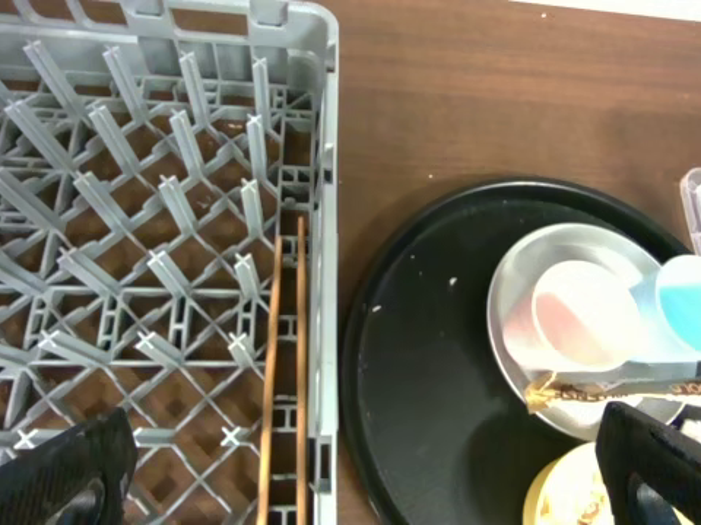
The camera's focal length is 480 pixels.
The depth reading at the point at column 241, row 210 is 40.1 cm.
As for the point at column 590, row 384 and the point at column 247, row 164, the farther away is the point at column 247, row 164.
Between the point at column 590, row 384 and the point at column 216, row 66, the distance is 41.5 cm.
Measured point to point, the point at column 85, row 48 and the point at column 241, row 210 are 19.3 cm apart.
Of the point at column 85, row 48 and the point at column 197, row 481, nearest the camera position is the point at column 197, row 481.
